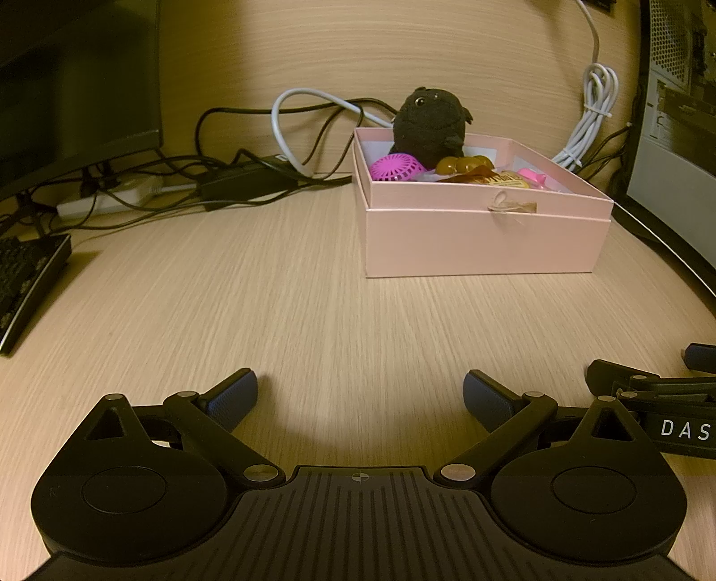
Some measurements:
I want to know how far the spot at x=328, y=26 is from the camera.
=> I'd say 0.288 m.
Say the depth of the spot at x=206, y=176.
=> Depth: 0.334 m.
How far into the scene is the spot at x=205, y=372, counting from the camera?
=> Around 0.168 m.
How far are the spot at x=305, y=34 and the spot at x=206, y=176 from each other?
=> Roughly 0.201 m in a straight line.
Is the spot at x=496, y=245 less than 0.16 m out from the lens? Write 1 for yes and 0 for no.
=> 0
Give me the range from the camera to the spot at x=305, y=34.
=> 0.294 m from the camera.
